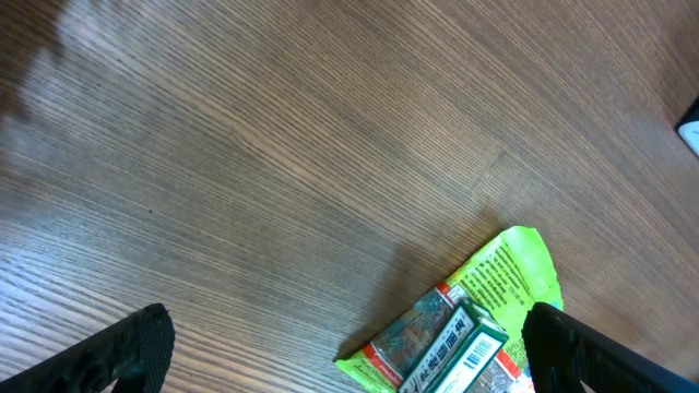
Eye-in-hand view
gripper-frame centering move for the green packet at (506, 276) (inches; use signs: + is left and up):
-4.7, -3.9
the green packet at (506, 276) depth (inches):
10.6
